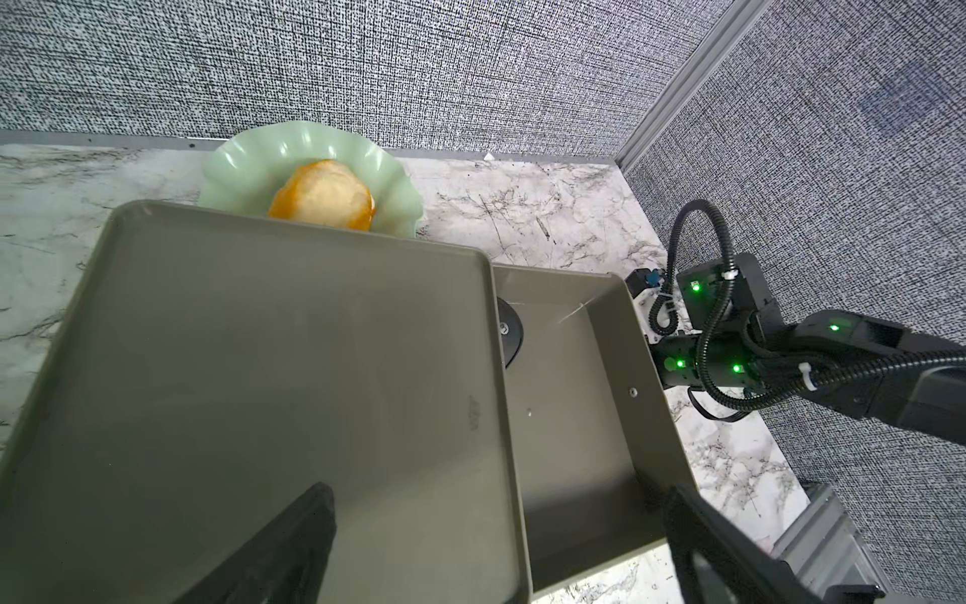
What is the lateral distance, with direction, from the gripper tips to the green plate near (253, 164)? Don't use digits. twenty-seven centimetres to the left
To aim the TCP right at the green plate near (253, 164), is that up or down in the image? up
How far ahead of the fingertips, along the approach axis, is the green plate near (253, 164)? Don't use digits. thirty-five centimetres
